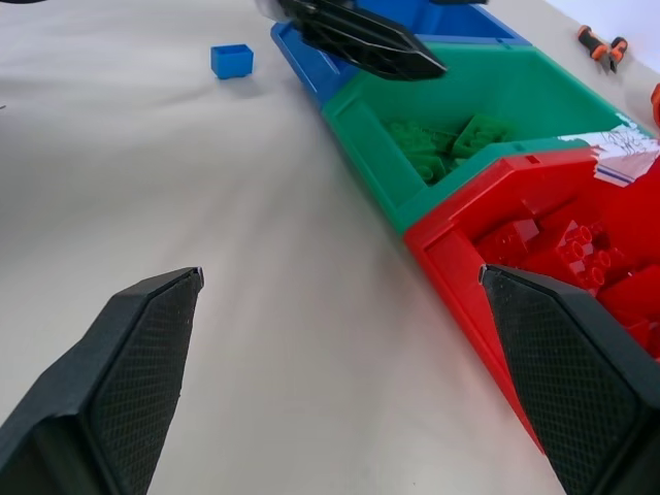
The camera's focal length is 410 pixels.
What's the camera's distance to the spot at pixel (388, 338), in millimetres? 215 millimetres.
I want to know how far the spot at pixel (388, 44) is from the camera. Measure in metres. Around 0.206 metres.
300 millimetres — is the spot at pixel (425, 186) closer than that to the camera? yes
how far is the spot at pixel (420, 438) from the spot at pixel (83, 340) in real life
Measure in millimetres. 162 millimetres or so.
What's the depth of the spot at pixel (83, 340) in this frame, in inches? Approximately 2.5 inches.
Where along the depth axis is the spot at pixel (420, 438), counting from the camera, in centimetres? About 18.4 centimetres from the camera.
